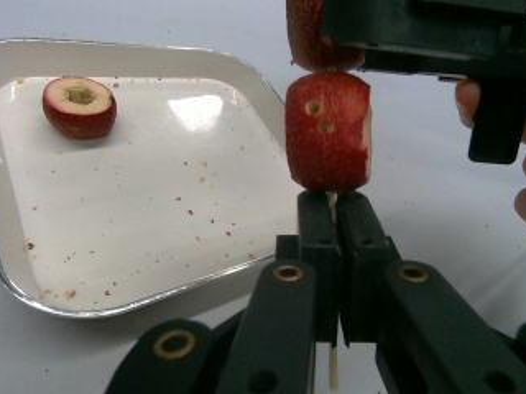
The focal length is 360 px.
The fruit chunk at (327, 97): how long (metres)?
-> 0.03m
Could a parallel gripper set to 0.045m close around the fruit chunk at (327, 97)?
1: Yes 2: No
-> 1: Yes
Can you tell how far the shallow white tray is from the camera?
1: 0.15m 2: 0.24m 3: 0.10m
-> 1: 0.15m
